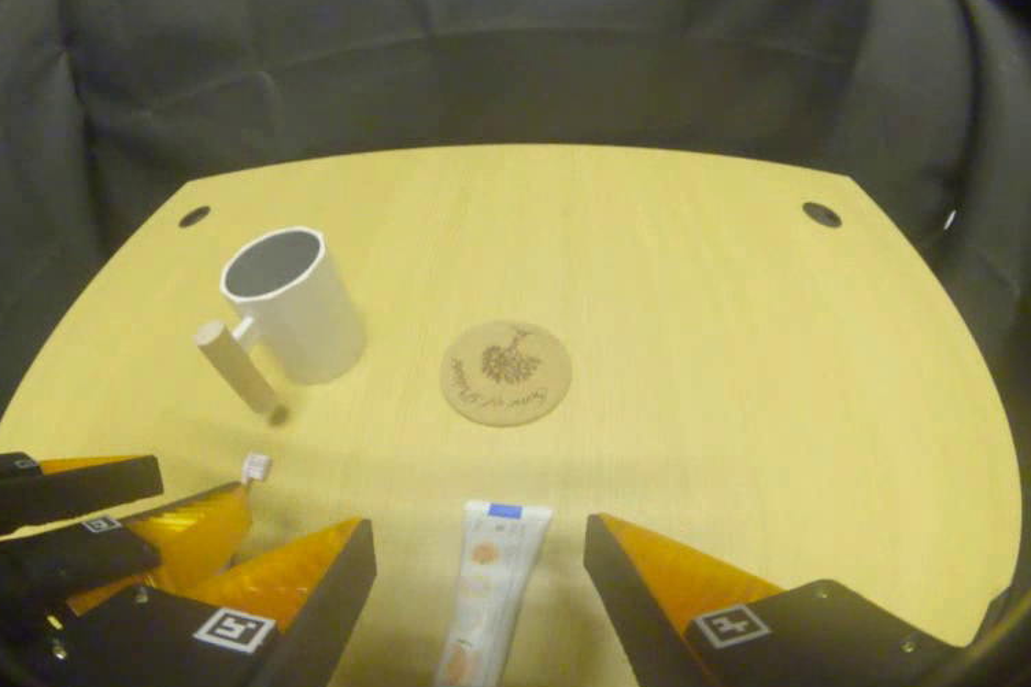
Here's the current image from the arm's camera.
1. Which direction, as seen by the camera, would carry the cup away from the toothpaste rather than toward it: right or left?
left
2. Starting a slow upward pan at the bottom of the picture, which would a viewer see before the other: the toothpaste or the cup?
the toothpaste
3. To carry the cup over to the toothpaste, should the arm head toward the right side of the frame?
yes
